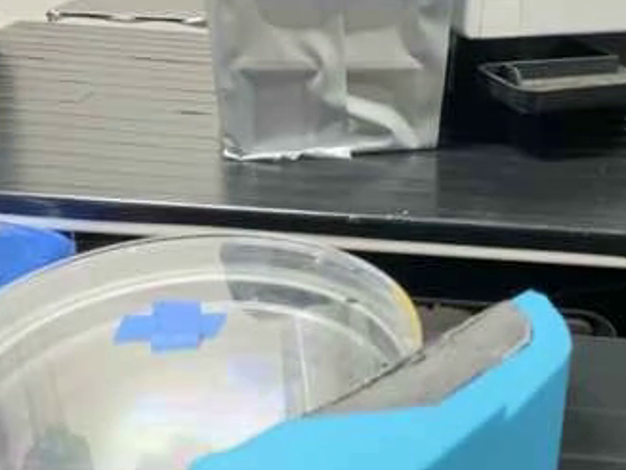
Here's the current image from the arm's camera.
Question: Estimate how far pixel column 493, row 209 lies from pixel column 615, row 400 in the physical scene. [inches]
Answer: 4.7

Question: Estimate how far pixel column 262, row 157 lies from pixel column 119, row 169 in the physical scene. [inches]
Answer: 2.1

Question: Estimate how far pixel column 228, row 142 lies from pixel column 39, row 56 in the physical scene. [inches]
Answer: 7.7

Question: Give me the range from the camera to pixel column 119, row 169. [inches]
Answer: 12.8

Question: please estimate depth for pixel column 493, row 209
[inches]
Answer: 11.3

